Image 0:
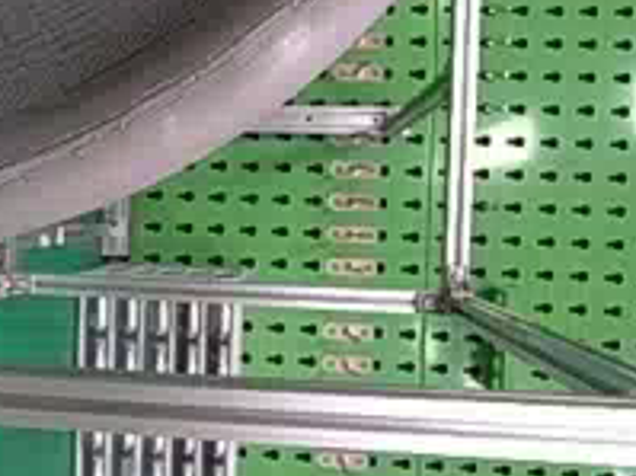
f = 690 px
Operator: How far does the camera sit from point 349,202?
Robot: roughly 108.7 cm
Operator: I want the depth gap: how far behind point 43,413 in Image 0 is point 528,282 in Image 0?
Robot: roughly 85.6 cm
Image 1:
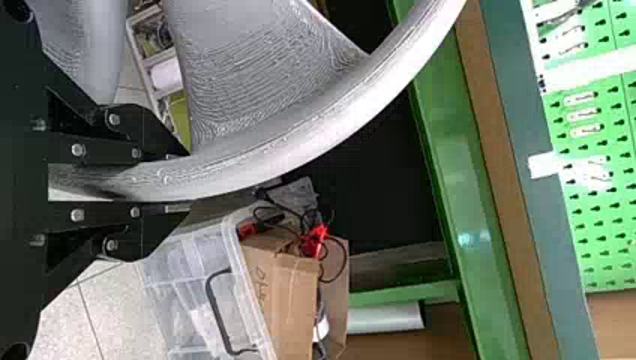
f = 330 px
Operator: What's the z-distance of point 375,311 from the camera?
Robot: roughly 113.9 cm
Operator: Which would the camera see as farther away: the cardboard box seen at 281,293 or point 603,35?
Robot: point 603,35
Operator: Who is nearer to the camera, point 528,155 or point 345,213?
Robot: point 528,155
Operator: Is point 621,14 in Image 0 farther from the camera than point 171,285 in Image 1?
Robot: yes
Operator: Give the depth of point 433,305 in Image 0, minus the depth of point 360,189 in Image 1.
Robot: -61.1 cm
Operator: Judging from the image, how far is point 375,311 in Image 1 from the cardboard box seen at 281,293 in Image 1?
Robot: roughly 54.7 cm
